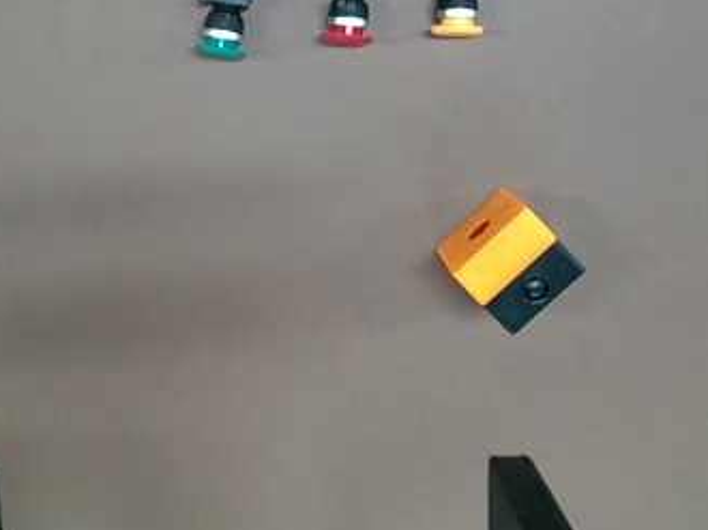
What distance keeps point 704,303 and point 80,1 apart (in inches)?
21.60

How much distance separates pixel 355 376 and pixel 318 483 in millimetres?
100

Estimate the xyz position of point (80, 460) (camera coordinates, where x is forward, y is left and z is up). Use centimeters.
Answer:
(70.0, 22.9, -16.2)

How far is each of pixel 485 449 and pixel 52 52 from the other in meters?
0.475

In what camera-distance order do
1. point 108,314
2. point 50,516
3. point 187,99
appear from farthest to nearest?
1. point 50,516
2. point 108,314
3. point 187,99

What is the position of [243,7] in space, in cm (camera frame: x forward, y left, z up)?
(59.1, 8.1, 18.9)

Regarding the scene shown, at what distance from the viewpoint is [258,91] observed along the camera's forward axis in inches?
24.63

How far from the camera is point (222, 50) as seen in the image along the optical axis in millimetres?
591

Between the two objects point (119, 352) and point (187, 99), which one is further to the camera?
point (119, 352)

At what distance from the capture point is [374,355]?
69.1 cm

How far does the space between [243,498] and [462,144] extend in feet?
1.140

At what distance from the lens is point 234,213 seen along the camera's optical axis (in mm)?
651

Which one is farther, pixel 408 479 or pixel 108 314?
pixel 408 479

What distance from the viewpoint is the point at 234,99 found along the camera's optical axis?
0.626 metres

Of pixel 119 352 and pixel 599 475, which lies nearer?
pixel 119 352

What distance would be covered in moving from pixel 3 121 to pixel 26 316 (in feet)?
0.521

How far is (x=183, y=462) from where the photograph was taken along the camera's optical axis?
707 millimetres

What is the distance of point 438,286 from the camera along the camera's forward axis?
2.225 ft

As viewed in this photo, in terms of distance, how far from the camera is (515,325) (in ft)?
2.003

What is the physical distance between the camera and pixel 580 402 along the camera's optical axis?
713mm

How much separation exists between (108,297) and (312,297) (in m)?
0.164

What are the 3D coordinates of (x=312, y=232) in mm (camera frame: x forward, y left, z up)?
(659, 34, 26)

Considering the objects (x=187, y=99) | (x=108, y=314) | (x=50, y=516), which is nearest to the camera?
(x=187, y=99)
